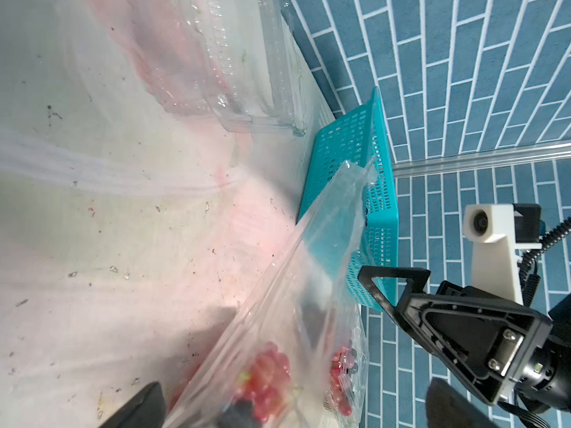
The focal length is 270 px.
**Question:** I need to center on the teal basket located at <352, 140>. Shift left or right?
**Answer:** right

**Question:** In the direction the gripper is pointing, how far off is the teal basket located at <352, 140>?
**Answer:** 33.2 cm

